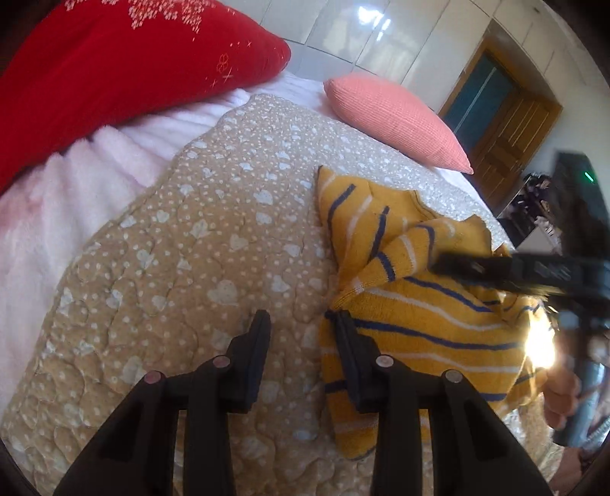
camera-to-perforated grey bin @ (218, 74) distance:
Not in view
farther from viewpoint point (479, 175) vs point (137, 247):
Point (479, 175)
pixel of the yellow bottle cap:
Not found
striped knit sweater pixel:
(427, 328)
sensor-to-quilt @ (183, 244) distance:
13.0 cm
